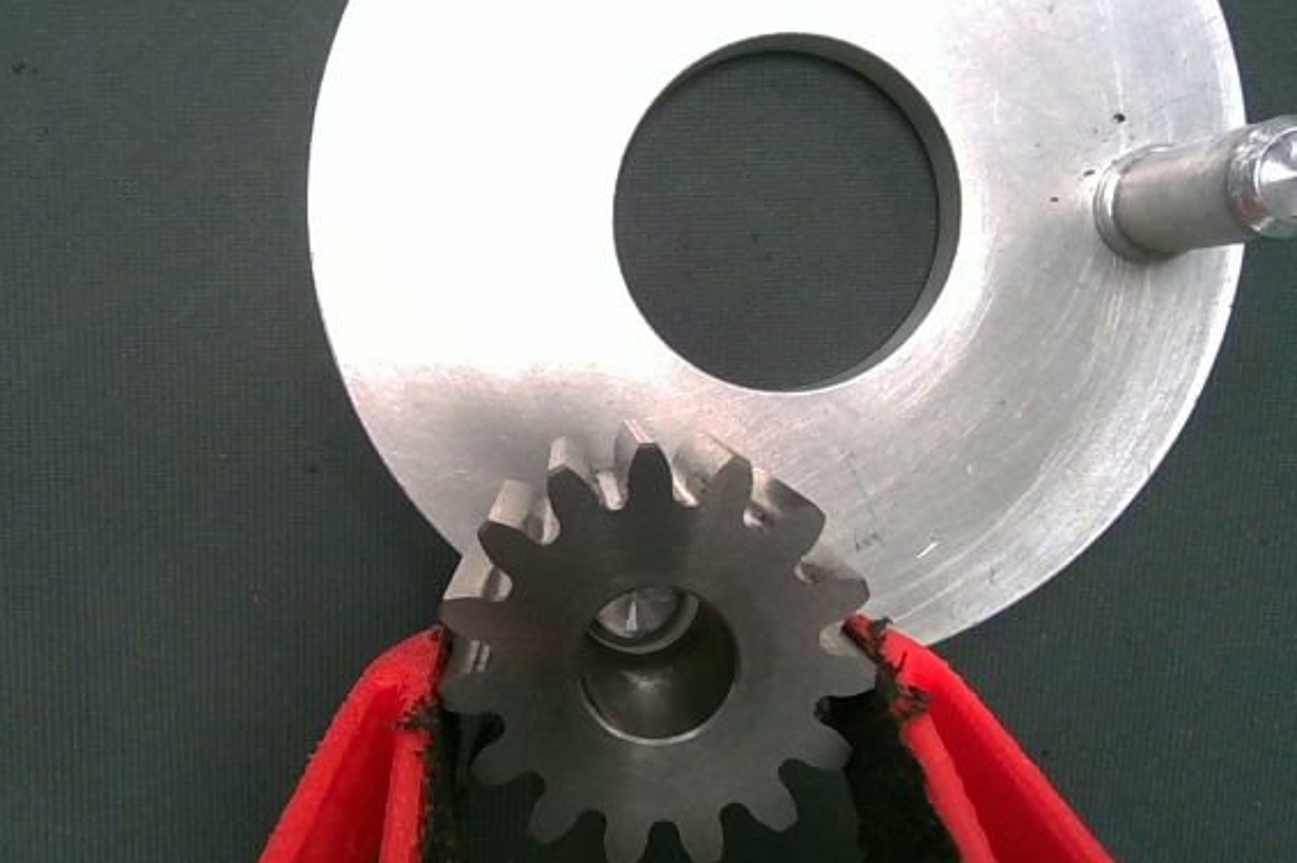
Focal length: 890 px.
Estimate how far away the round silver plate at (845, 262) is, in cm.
12.9
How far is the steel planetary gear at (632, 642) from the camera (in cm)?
8.7
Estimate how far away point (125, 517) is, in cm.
13.5
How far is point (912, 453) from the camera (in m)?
0.13
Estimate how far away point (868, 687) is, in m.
0.08
